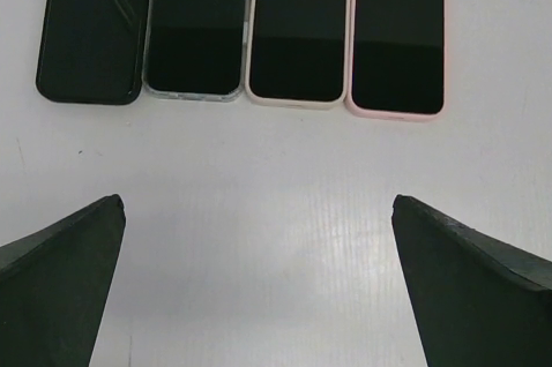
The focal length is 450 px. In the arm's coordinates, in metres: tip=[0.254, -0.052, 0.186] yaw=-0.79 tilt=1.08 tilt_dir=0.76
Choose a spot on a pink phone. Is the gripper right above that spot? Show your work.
Pink phone: pixel (396, 37)
Spot straight below the gripper: (251, 226)
Gap right in the picture ≈ 0.111 m
Gap up in the picture ≈ 0.142 m
Picture right, in the arm's axes = (cos(yaw), sin(yaw)) = (cos(-0.79), sin(-0.79)) = (0.704, -0.710)
Picture up, in the arm's axes = (-sin(yaw), cos(yaw)) = (0.710, 0.704)
Move = gap right × picture right + gap up × picture up = 0.111 × (0.704, -0.710) + 0.142 × (0.710, 0.704) = (0.179, 0.021) m
Goal = tip + move = (0.254, -0.052) + (0.179, 0.021) = (0.433, -0.031) m
Length of the move = √(0.179² + 0.021²) = 0.180 m
Lined up (within 0.02 m)? 0.180 ≥ 0.02, so no
